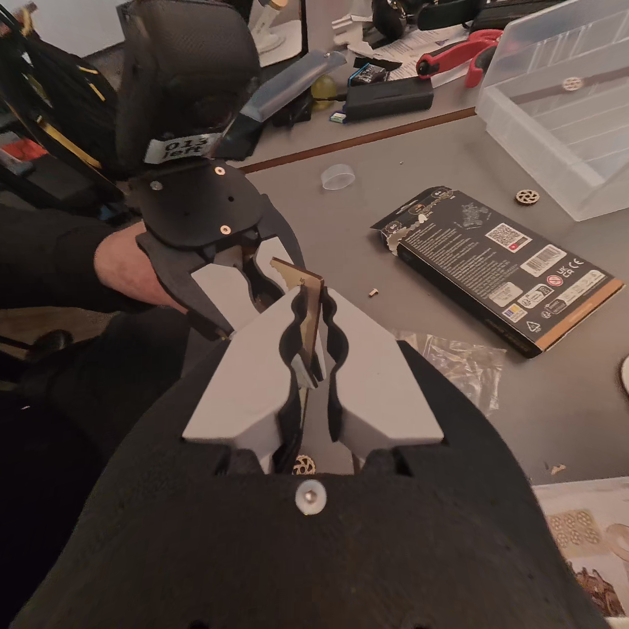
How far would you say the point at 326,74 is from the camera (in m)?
0.453

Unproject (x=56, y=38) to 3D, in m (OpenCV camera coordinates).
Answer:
(-3.195, -3.422, 3.272)

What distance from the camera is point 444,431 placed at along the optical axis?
0.214ft

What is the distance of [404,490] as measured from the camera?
5.1cm

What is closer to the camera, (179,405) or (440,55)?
(179,405)

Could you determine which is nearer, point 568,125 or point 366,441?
point 366,441

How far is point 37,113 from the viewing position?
0.875 meters

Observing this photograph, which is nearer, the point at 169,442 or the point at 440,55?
the point at 169,442

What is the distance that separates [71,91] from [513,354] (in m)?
1.469

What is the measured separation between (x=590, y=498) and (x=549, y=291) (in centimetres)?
14.7

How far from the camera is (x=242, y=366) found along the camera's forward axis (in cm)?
8.3

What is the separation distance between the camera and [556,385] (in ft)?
0.688

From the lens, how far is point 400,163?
0.369 meters

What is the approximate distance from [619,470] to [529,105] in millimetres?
422

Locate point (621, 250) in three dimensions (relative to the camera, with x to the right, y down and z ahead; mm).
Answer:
(286, -60, 246)

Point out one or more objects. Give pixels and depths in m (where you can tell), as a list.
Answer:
- flat wooden plate [311,306]
- black box [493,269]: 0.240 m

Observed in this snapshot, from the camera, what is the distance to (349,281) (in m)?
0.300

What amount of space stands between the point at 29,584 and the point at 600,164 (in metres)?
0.632
